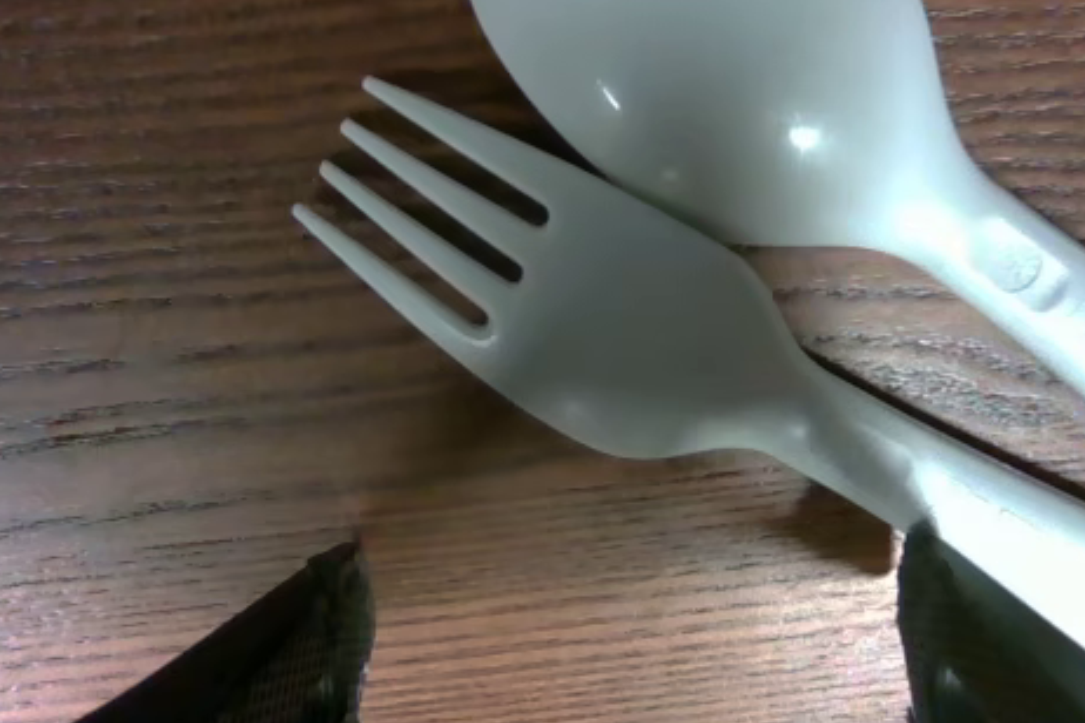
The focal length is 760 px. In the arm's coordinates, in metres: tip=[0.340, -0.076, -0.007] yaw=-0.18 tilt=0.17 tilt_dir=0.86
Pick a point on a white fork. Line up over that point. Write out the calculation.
White fork: pixel (635, 346)
Spot straight below the gripper: (611, 561)
Offset right in the picture ≈ 0.003 m
Offset up in the picture ≈ 0.030 m
Picture right, in the arm's axes = (cos(yaw), sin(yaw)) = (cos(-0.18), sin(-0.18)) = (0.984, -0.179)
Picture up, in the arm's axes = (-sin(yaw), cos(yaw)) = (0.179, 0.984)
Move = offset right × picture right + offset up × picture up = 0.003 × (0.984, -0.179) + 0.030 × (0.179, 0.984) = (0.008, 0.029) m
Target = tip + move = (0.340, -0.076) + (0.008, 0.029) = (0.348, -0.047) m
Length of the move = √(0.008² + 0.029²) = 0.030 m
Lined up before the move (within 0.02 m)? 0.030 ≥ 0.02, so no
